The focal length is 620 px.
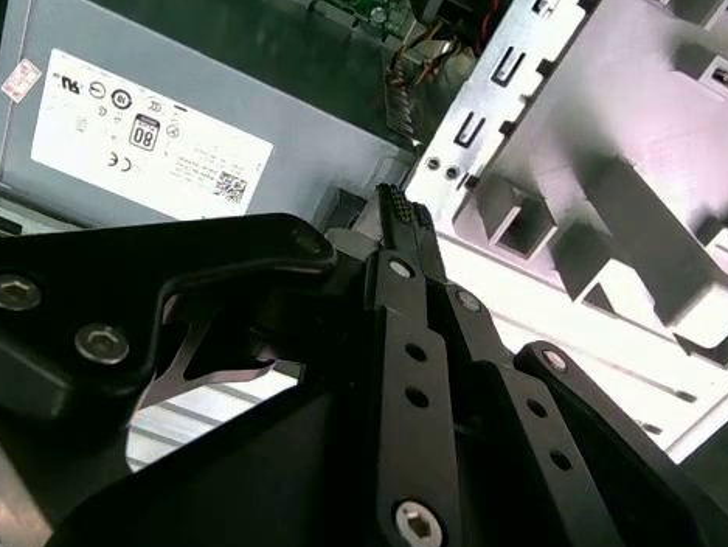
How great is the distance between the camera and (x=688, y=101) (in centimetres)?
35.4

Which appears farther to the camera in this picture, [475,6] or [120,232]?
[475,6]

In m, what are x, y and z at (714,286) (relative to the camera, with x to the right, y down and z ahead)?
(0.145, 0.005, 0.256)

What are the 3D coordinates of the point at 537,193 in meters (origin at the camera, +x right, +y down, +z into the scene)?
(0.108, -0.050, 0.386)

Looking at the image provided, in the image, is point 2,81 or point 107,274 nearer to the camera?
point 107,274

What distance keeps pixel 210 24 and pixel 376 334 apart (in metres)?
0.18

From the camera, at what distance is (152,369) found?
76 mm

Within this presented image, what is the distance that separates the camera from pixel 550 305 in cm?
44.2

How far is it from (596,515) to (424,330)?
0.123 feet

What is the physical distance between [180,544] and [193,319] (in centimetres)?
4.7

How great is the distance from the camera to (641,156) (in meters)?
0.37

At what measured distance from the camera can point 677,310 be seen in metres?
0.27

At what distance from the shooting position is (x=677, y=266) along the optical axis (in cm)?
28.1

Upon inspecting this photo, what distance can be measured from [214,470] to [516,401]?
0.155 ft

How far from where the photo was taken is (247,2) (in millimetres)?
279

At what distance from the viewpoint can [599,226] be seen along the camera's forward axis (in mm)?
397

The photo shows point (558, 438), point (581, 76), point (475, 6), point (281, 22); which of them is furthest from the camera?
point (581, 76)

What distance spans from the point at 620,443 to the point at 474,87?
0.12 m

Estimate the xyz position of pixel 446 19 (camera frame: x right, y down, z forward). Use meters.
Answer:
(0.026, -0.080, 0.192)

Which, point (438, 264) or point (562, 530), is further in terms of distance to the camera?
point (438, 264)

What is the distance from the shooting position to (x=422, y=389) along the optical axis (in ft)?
0.28

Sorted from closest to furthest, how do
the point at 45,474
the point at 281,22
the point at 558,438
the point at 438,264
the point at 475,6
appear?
the point at 45,474 → the point at 558,438 → the point at 438,264 → the point at 475,6 → the point at 281,22

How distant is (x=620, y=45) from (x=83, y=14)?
0.911ft
